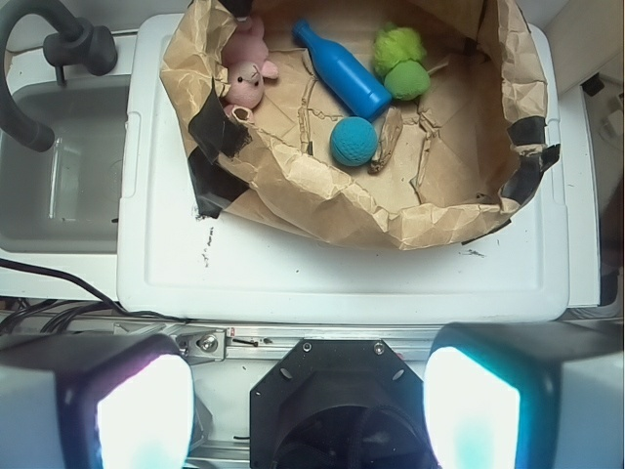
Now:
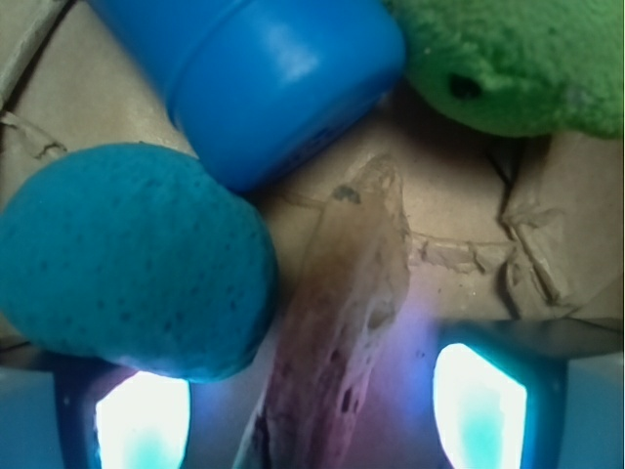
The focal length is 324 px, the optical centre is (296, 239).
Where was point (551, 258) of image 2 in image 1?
[430, 118]
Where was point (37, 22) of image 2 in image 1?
[310, 88]
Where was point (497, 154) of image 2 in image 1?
[414, 99]
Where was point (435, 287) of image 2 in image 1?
[406, 128]
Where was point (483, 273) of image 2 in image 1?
[416, 124]
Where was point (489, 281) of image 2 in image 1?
[418, 125]
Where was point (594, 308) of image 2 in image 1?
[444, 127]
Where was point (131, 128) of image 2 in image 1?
[338, 108]
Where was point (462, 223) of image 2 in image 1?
[409, 115]
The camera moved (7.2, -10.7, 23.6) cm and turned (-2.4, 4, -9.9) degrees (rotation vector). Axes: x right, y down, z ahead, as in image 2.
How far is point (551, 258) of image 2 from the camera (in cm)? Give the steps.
Match in image 1: (430, 118)
Lens distortion: too large to triangulate
Depth by eye ≈ 6.1 cm
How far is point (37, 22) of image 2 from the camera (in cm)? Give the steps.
Match in image 1: (310, 88)
Lens distortion: too large to triangulate
Depth by eye ≈ 5.9 cm
